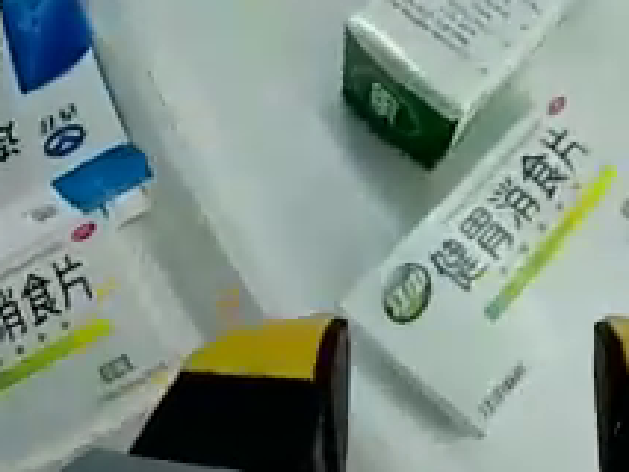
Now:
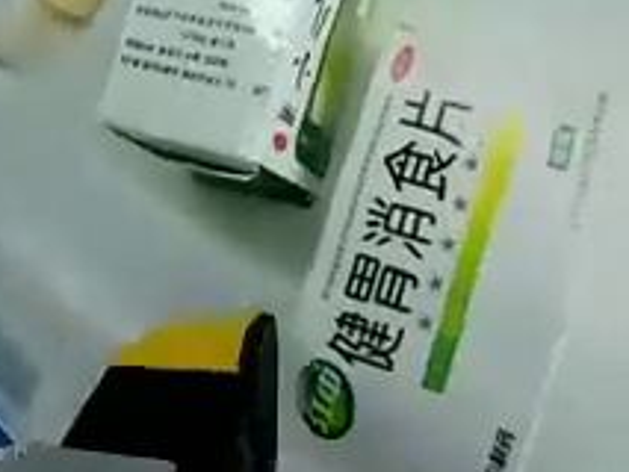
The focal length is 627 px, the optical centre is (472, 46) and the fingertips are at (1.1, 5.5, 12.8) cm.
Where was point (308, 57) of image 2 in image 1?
[509, 70]
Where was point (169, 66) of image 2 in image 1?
[423, 22]
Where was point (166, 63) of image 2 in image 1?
[421, 19]
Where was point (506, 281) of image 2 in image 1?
[568, 268]
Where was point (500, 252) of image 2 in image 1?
[571, 248]
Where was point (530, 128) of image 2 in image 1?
[617, 183]
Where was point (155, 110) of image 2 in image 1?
[405, 44]
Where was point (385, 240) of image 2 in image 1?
[501, 206]
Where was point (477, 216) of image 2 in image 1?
[566, 218]
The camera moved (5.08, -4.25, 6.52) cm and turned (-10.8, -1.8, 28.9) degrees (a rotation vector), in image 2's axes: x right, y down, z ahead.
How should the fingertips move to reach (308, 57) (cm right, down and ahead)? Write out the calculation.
Same point in image 1: (509, 70)
Lens distortion: small
Corrected for the turn = (509, 70) rotated by (10.8, 1.8, -28.9) degrees = (506, -70)
Shift in x = 506 − 308 = 198 px
Pixels from centre = 506 − 472 = 34 px
Depth = (focal length × move right − pixels from centre × move ahead) / shift = (627 × 5.08 − 34 × 6.52) / 198 = (3185.16 − 221.68) / 198 = 2963.48 / 198 = 15.0 cm
Right of the camera = (x − centre x) × depth / focal length = (308 − 472) × 15.0 / 627 = -3.9 cm
Down from the camera = (y − centre y) × depth / focal length = (57 − 46) × 15.0 / 627 = 0.3 cm
Offset = (right, down, depth) − fingertips = (-3.9, 0.3, 15.0) − (1.1, 5.5, 12.8) = (-5.0, -5.2, 2.2) cm
Between the fingers? no
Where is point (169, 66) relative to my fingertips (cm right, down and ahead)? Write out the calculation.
Same point in image 1: (423, 22)
Lens distortion: too large to triangulate
Depth by eye ≈ 13.7 cm
Right of the camera ≈ -7.2 cm
Down from the camera ≈ 0.5 cm
Offset = (right, down, depth) − fingertips = (-7.2, 0.5, 13.7) − (1.1, 5.5, 12.8) = (-8.3, -5.0, 0.9) cm
Between the fingers? no
